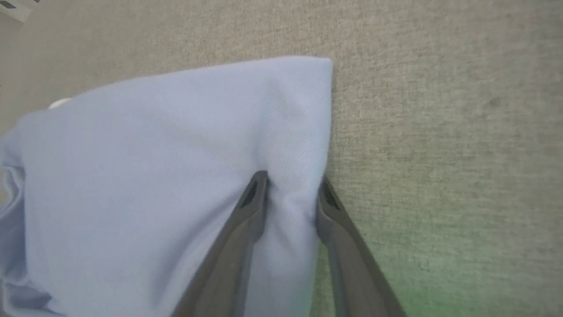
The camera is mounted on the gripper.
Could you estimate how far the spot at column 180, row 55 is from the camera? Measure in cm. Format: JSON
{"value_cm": 13.0}
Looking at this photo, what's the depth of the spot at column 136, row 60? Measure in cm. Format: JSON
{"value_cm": 14.5}
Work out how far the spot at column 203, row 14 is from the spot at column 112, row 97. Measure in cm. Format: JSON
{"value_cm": 7.4}
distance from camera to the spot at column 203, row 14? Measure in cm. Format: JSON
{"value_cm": 12.4}
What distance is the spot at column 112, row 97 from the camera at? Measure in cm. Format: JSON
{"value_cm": 12.9}
